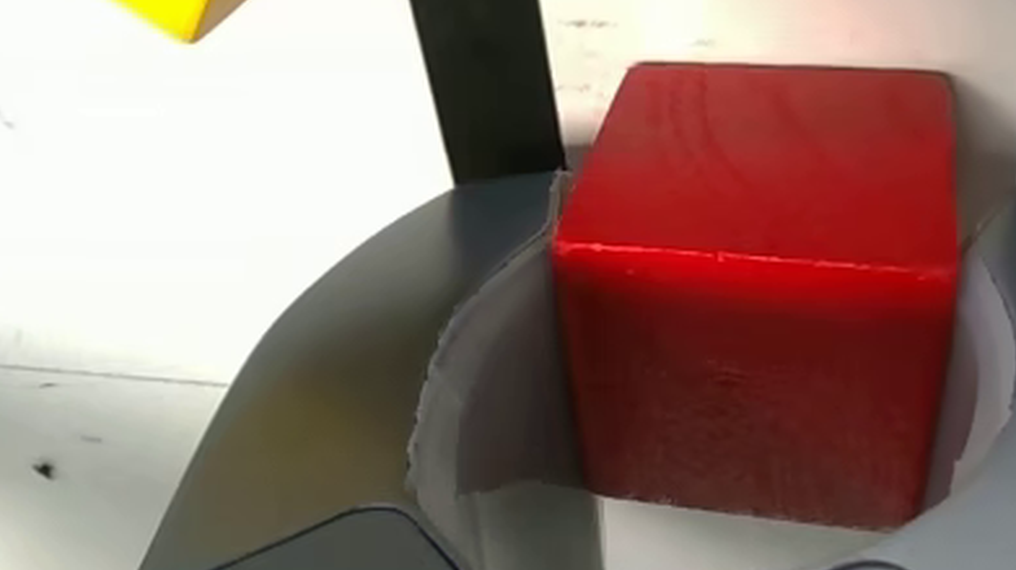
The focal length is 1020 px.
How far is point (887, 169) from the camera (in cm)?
10.7
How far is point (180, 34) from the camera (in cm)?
9.8
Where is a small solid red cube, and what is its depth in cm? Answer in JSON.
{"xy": [758, 231], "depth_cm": 10.1}
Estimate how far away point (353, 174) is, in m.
0.157
